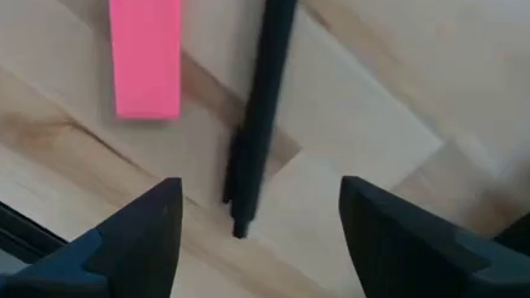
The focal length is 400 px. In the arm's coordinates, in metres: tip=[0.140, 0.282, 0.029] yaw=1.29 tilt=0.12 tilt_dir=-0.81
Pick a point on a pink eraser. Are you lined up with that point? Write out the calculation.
Pink eraser: at (145, 37)
Spot straight below the gripper: (264, 136)
Gap right in the image ≈ -0.039 m
Gap up in the image ≈ 0.035 m
Image right, in the arm's axes = (cos(yaw), sin(yaw)) = (cos(1.29), sin(1.29)) = (0.277, 0.961)
Image up, in the arm's axes = (-sin(yaw), cos(yaw)) = (-0.961, 0.277)
Move = gap right × image right + gap up × image up = -0.039 × (0.277, 0.961) + 0.035 × (-0.961, 0.277) = (-0.044, -0.028) m
New position = tip + move = (0.140, 0.282) + (-0.044, -0.028) = (0.096, 0.254) m
Distance to move = √((-0.044)² + (-0.028)²) = 0.052 m
Lined up (within 0.02 m)? 0.052 ≥ 0.02, so no
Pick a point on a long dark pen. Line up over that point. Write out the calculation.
Long dark pen: at (265, 56)
Spot straight below the gripper: (264, 136)
Gap right in the image ≈ -0.001 m
Gap up in the image ≈ 0.028 m
Image right, in the arm's axes = (cos(yaw), sin(yaw)) = (cos(1.29), sin(1.29)) = (0.277, 0.961)
Image up, in the arm's axes = (-sin(yaw), cos(yaw)) = (-0.961, 0.277)
Move = gap right × image right + gap up × image up = -0.001 × (0.277, 0.961) + 0.028 × (-0.961, 0.277) = (-0.027, 0.007) m
New position = tip + move = (0.140, 0.282) + (-0.027, 0.007) = (0.113, 0.289) m
Distance to move = √((-0.027)² + 0.007²) = 0.028 m
Lined up before the move (within 0.02 m)? 0.028 ≥ 0.02, so no
